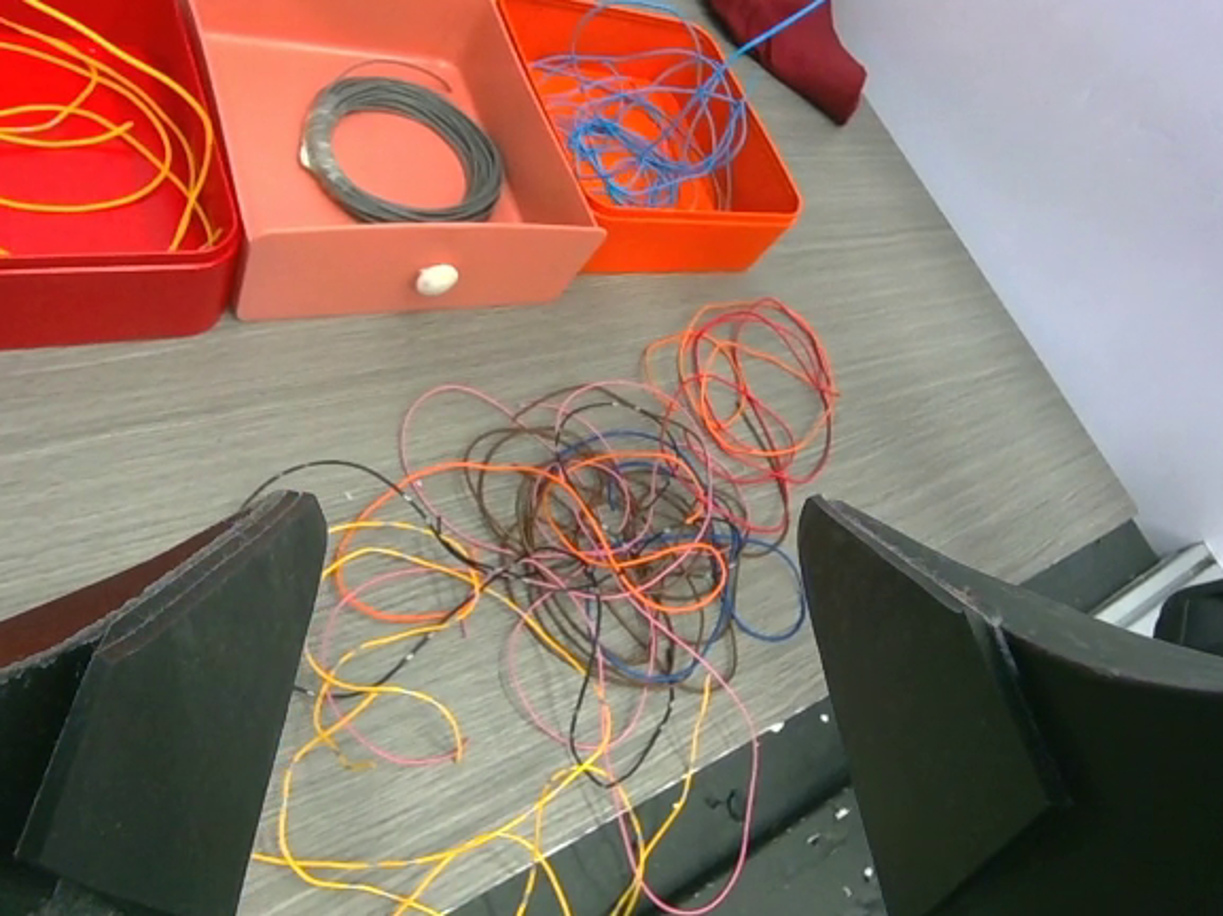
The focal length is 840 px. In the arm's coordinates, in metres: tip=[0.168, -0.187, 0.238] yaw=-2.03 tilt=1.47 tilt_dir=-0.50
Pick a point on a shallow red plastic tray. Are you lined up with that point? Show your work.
Shallow red plastic tray: at (90, 276)
Where the gripper would land if lowered vertically: (306, 759)
Gap right in the picture ≈ -0.120 m
Gap up in the picture ≈ 0.155 m
Picture right, in the arm's axes = (cos(yaw), sin(yaw)) = (cos(-2.03), sin(-2.03)) = (-0.443, -0.896)
Picture up, in the arm's axes = (-sin(yaw), cos(yaw)) = (0.896, -0.443)
Move = gap right × picture right + gap up × picture up = -0.120 × (-0.443, -0.896) + 0.155 × (0.896, -0.443) = (0.192, 0.039) m
New position = tip + move = (0.168, -0.187) + (0.192, 0.039) = (0.360, -0.148) m
Length of the move = √(0.192² + 0.039²) = 0.196 m
Lined up (within 0.02 m)? 0.196 ≥ 0.02, so no
